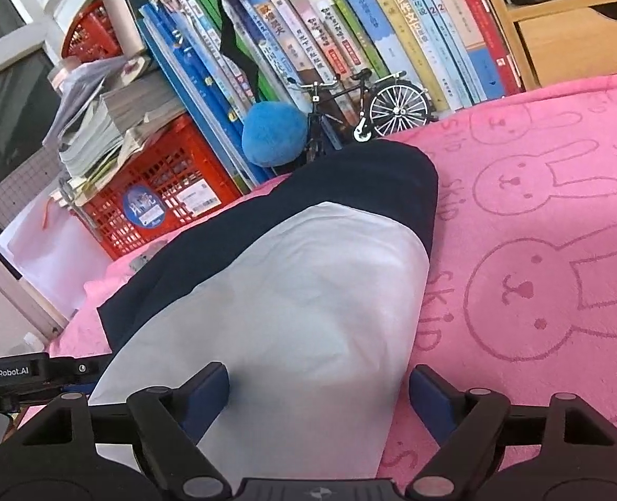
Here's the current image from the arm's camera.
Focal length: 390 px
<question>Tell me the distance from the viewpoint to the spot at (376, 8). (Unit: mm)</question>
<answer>About 355 millimetres</answer>
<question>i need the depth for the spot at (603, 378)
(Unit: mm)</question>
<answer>About 111 millimetres</answer>
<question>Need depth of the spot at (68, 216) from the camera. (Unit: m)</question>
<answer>About 0.646 metres</answer>
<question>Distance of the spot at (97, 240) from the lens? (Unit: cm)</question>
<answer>About 67.2 centimetres</answer>
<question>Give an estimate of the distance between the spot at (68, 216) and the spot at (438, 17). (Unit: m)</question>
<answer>About 0.684 metres</answer>
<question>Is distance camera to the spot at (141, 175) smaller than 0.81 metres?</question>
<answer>Yes</answer>
